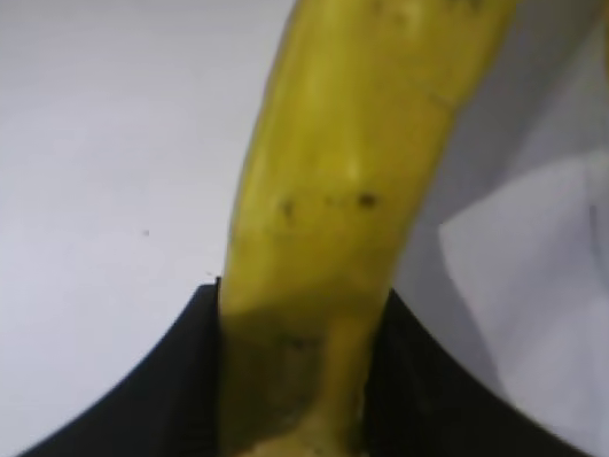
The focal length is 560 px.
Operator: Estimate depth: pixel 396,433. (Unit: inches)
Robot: 3.4 in.
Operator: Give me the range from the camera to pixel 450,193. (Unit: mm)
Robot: 149 mm.
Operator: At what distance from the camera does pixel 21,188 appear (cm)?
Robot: 17.3 cm.
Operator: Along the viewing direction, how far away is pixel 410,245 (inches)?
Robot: 6.2 in.
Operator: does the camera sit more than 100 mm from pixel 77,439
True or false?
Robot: False.
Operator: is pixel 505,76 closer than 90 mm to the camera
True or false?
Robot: False.
